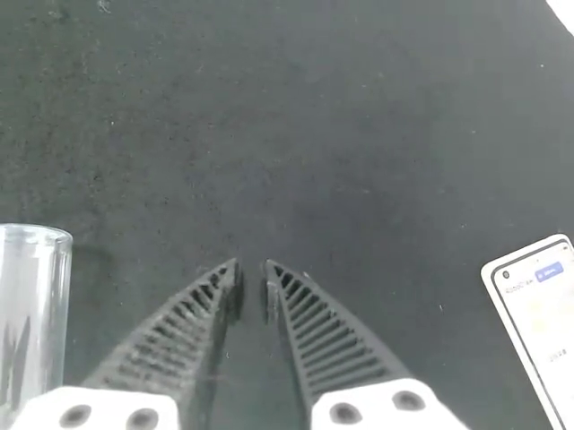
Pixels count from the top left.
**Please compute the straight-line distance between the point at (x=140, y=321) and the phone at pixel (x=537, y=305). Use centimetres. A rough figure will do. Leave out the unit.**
23

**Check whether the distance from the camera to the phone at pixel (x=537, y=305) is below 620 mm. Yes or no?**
Yes.

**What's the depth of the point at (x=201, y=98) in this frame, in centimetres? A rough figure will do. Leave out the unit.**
25

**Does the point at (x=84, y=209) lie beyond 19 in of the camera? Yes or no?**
No.

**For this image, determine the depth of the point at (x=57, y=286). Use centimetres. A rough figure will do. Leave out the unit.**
19

